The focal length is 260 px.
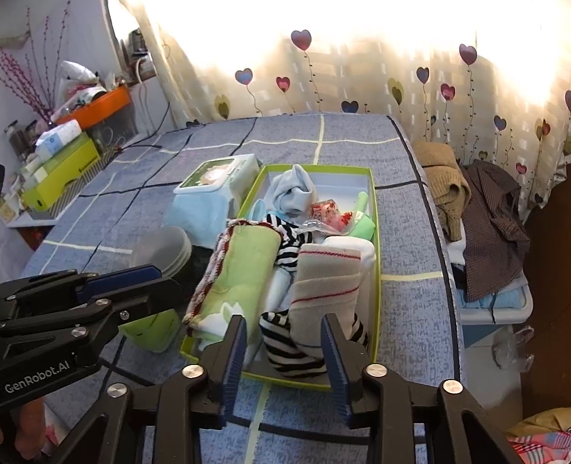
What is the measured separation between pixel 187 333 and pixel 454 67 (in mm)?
822

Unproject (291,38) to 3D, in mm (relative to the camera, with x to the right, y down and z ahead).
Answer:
(19, -531, 559)

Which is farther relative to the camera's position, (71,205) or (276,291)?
(71,205)

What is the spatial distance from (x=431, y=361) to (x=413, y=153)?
1.158ft

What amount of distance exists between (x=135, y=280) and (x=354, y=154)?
398mm

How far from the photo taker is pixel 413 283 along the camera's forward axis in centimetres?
23.2

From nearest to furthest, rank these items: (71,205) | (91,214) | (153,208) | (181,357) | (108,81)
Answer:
(181,357) < (153,208) < (91,214) < (71,205) < (108,81)

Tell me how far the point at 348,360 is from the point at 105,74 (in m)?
1.094

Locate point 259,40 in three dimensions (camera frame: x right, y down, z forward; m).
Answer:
(-0.065, -0.518, 0.551)

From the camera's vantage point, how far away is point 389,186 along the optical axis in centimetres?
35.2

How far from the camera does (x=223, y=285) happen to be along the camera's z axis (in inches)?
7.89

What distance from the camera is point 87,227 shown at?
409 millimetres

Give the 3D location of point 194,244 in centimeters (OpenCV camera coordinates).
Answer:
(-10.1, 1.3, 27.3)

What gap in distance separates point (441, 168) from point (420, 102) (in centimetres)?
21.6

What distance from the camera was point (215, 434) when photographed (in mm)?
155

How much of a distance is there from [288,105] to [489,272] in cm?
70.3

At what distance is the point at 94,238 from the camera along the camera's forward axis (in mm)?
374

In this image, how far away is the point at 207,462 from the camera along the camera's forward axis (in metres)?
0.136

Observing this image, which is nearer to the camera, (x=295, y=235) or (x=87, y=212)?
(x=295, y=235)

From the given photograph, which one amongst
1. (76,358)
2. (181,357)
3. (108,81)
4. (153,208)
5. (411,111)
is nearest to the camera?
(76,358)

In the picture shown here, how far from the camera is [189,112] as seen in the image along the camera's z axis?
26.36 inches

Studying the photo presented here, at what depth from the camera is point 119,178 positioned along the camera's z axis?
1.734 ft

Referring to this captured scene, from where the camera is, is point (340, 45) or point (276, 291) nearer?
point (276, 291)
